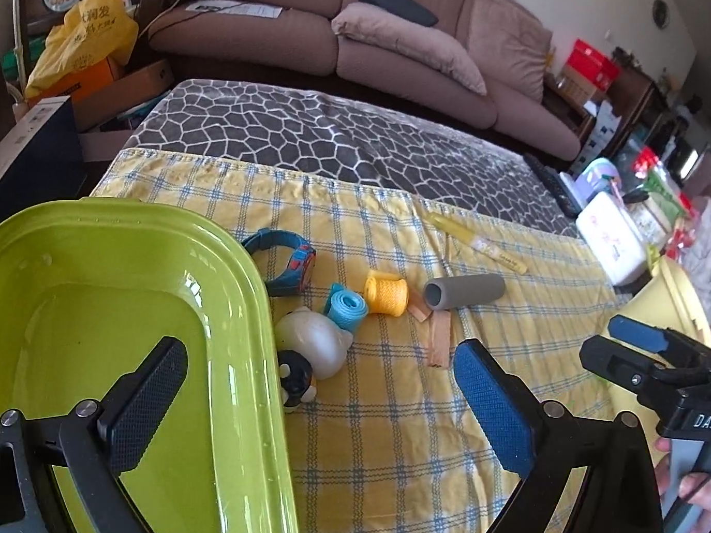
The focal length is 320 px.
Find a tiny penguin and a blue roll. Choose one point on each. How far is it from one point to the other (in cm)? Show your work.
Tiny penguin: at (297, 376), depth ≈ 16.8 cm
Blue roll: at (346, 306), depth ≈ 21.0 cm
Gap across the image ≈ 4.4 cm
Depth gap = 21.0 - 16.8 = 4.2 cm
Total distance = √(gap across the image² + depth gap²) = √(4.4² + 4.2²) = 6.1 cm
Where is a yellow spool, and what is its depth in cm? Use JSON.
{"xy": [387, 296], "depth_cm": 23.2}
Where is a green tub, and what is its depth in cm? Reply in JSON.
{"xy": [64, 278], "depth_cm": 18.1}
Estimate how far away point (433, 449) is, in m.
0.183
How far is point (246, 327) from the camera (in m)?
0.172
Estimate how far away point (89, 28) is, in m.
0.493
